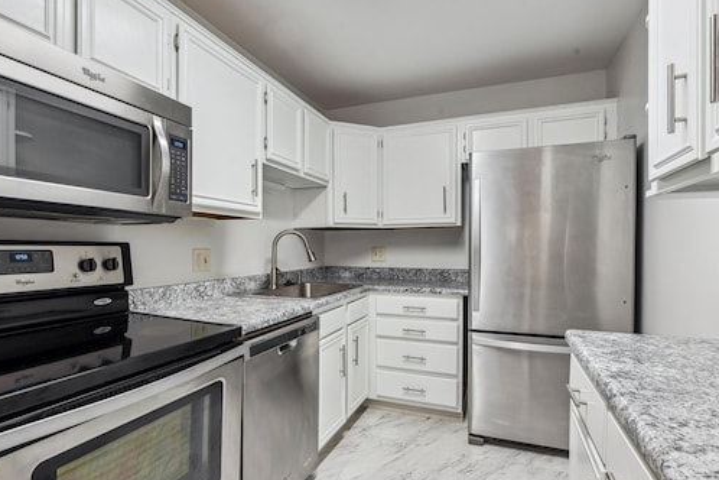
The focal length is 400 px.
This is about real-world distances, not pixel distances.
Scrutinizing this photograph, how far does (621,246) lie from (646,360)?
1.30 meters

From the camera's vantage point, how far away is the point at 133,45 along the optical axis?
1.36m

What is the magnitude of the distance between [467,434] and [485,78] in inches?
97.4

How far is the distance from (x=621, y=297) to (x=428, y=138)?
1.58 metres

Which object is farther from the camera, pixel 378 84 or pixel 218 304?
pixel 378 84

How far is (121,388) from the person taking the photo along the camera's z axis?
0.93 metres

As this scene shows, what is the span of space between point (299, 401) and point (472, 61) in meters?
2.39

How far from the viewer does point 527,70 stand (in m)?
2.87

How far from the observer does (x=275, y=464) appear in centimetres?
156

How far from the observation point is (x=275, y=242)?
2.55m

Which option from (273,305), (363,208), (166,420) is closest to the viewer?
(166,420)

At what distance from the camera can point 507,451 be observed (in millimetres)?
2282

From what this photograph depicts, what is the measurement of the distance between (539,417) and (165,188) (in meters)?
2.21

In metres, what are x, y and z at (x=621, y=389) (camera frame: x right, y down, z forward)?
(0.51, 0.29, 0.79)

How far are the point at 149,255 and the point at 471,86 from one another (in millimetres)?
2608

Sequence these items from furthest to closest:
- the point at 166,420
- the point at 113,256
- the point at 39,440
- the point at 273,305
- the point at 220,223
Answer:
the point at 220,223 > the point at 273,305 > the point at 113,256 > the point at 166,420 > the point at 39,440

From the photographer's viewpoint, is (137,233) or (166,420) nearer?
(166,420)

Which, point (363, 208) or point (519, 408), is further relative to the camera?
point (363, 208)

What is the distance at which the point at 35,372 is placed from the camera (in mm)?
829

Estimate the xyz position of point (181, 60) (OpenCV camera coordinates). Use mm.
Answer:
(-694, -698, 1551)

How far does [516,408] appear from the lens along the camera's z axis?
2.28 m

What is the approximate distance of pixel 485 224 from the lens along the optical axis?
91.1 inches

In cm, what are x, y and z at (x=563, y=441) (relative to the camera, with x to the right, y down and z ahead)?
(112, 110, 220)
